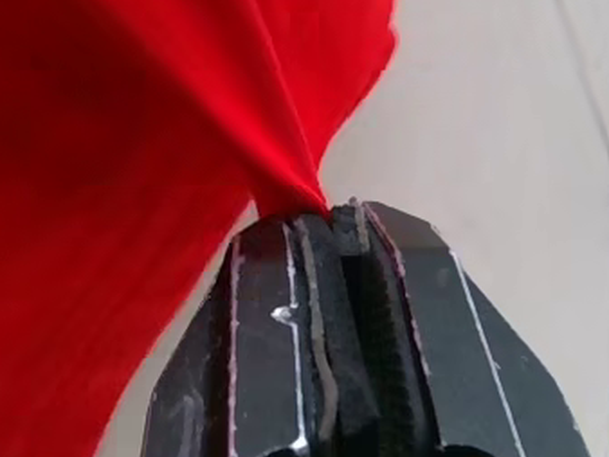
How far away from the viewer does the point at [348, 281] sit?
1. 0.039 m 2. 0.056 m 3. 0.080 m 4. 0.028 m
3. 0.080 m
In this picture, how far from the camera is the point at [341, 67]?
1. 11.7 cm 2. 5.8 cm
1. 11.7 cm
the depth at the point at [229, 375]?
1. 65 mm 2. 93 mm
1. 65 mm
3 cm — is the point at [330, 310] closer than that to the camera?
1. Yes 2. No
2. No
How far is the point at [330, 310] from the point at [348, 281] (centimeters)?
0.9 cm
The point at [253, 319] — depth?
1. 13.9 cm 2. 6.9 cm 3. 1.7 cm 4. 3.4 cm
2. 6.9 cm
